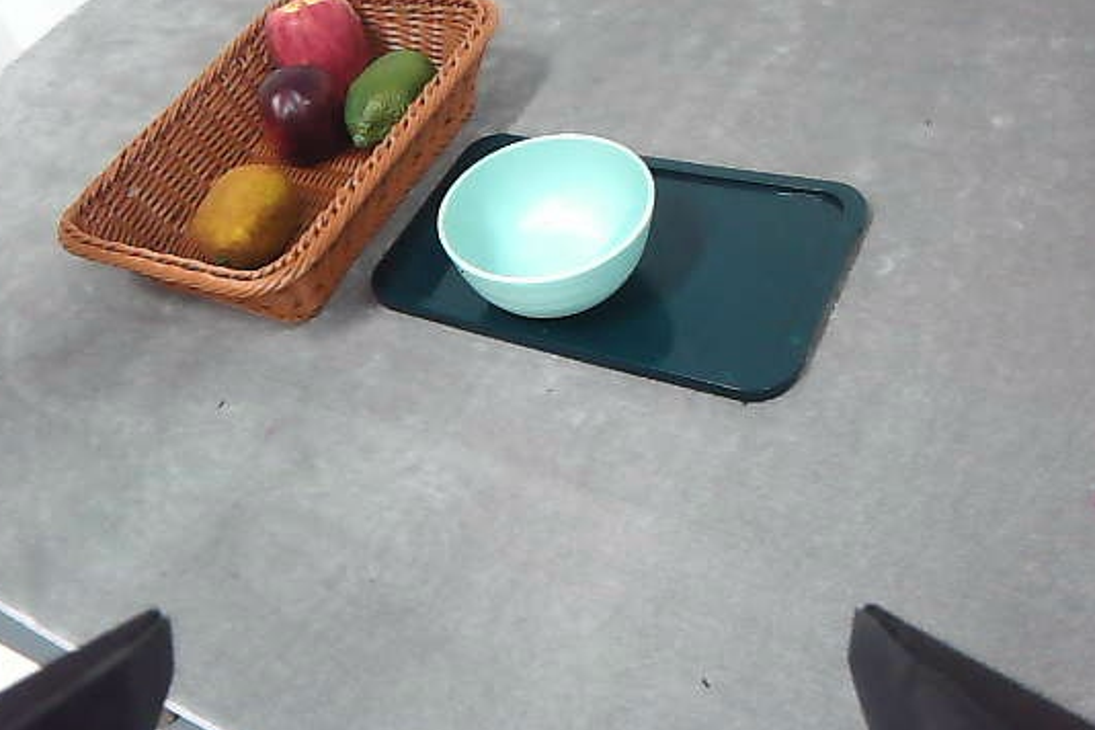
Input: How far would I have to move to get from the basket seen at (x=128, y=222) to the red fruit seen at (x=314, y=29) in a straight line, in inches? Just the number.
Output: 7
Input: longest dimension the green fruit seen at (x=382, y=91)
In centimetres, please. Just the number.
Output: 7
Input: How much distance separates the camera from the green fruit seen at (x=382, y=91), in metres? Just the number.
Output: 0.61
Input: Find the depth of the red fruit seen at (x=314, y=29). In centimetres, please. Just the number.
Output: 65
